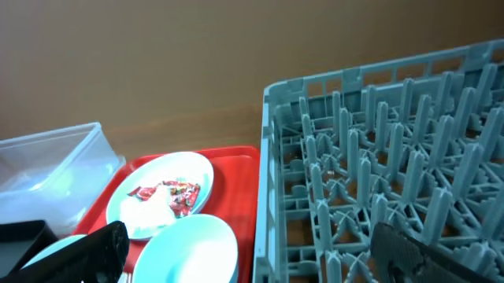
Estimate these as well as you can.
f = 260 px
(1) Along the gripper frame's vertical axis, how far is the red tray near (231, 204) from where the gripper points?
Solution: Down 17.8 centimeters.
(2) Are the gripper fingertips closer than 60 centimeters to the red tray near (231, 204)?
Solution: Yes.
